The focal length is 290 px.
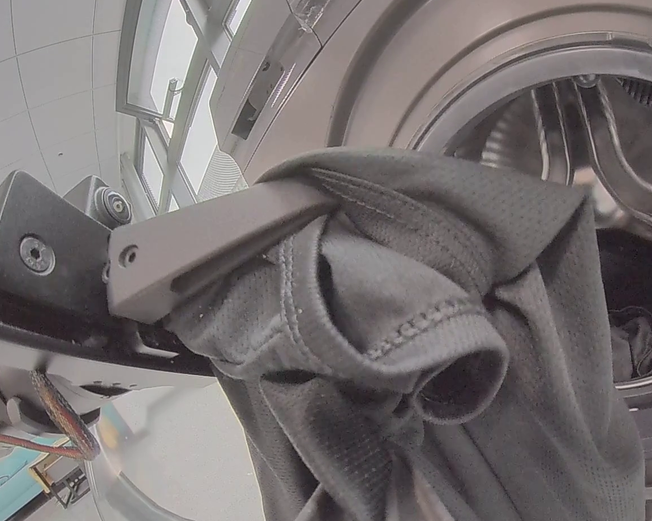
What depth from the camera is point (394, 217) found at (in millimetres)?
67

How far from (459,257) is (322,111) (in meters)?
0.215

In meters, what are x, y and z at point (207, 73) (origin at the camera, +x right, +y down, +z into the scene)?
(-0.768, -1.183, 1.665)

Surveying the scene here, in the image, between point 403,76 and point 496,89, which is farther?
point 403,76

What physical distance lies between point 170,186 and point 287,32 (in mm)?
2877

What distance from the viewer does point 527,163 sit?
0.366 meters

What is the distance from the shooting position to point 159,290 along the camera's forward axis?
0.075 metres

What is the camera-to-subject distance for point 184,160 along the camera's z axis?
8.261ft

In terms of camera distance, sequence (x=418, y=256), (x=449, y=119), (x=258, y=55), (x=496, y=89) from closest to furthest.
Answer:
1. (x=418, y=256)
2. (x=496, y=89)
3. (x=449, y=119)
4. (x=258, y=55)

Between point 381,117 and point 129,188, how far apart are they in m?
4.061

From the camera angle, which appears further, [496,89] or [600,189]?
[600,189]

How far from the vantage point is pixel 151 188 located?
337.9 centimetres

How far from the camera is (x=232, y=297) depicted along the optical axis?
0.257 ft

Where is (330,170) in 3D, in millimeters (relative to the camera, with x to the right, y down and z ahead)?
(1, -23, 73)

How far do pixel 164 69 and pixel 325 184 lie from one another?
111.14 inches

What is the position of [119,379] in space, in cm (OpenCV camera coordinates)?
(-7.0, 3.7, 8.3)

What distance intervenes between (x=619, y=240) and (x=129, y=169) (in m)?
4.295

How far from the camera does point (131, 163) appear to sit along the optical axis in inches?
131.20

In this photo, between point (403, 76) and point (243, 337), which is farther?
point (403, 76)

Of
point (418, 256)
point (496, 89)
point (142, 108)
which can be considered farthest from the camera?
point (142, 108)

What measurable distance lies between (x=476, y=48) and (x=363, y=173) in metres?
0.152

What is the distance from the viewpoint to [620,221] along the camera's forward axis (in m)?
0.283

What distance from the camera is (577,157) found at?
0.300m
